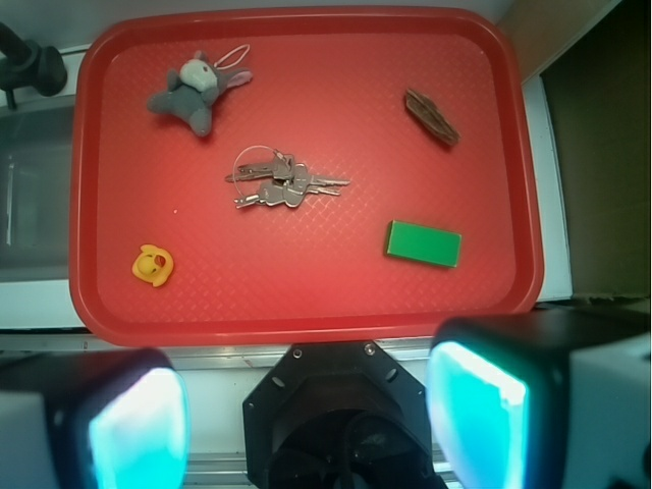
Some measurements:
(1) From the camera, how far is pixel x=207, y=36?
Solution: Close to 31.0 cm.
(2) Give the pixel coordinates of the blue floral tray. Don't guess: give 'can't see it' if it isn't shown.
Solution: can't see it
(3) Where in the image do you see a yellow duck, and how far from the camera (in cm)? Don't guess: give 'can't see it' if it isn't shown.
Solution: x=154, y=266, 27.9 cm
